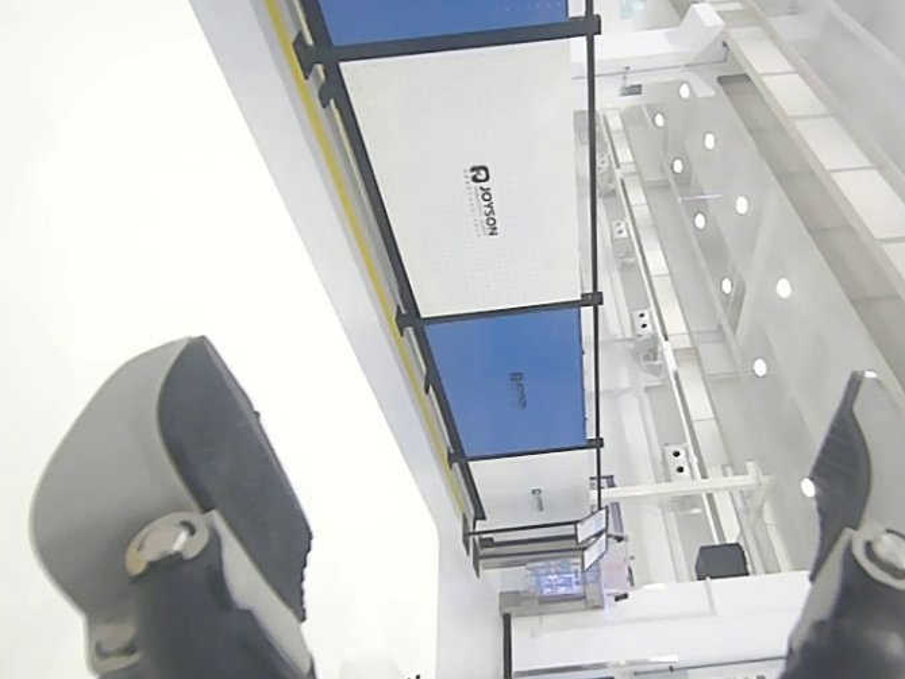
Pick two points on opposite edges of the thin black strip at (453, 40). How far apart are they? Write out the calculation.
Real size ≈ 99.5 cm
Edge pixels: (312, 57), (602, 23)
Apparent size = √((602 − 312)² + (57 − 23)²) = 292 px
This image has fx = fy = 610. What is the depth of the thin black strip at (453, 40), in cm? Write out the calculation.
Distance = focal length × real size ÷ apparent size = 610 × 99.5 ÷ 292 = 207.9 cm
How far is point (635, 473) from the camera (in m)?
5.398
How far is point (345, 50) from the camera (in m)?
2.086
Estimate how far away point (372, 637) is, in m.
0.661
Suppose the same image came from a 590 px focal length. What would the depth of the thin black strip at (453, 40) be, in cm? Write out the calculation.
Distance = focal length × real size ÷ apparent size = 590 × 99.5 ÷ 292 = 201.0 cm
